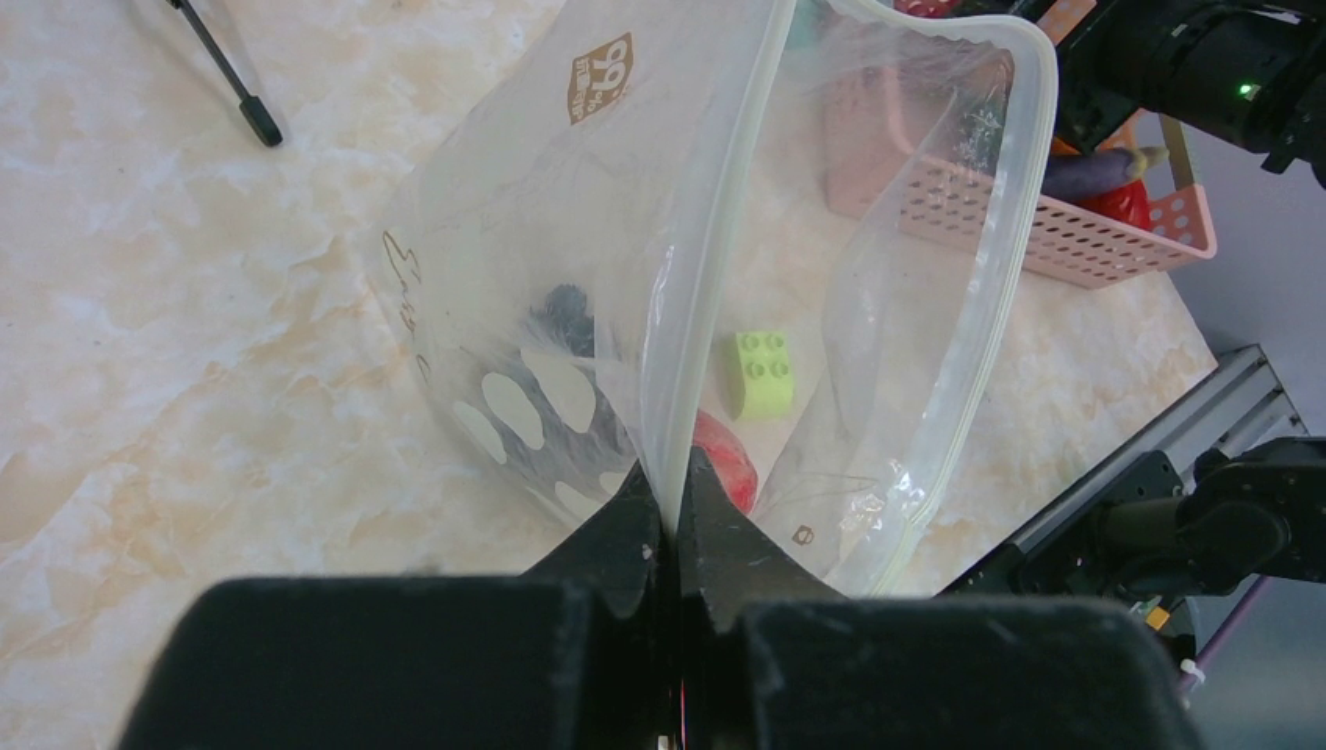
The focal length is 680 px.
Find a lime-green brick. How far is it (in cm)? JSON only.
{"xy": [762, 378], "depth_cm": 37.8}
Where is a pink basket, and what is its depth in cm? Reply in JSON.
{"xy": [1093, 250], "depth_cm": 48.9}
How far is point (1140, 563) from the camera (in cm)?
42.7
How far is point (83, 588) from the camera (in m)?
0.254
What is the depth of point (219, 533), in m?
0.276
